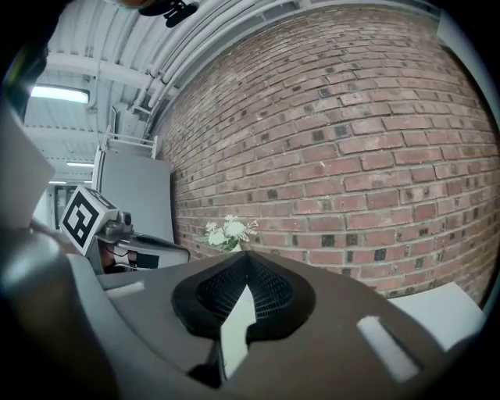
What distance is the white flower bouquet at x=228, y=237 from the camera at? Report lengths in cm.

41.6

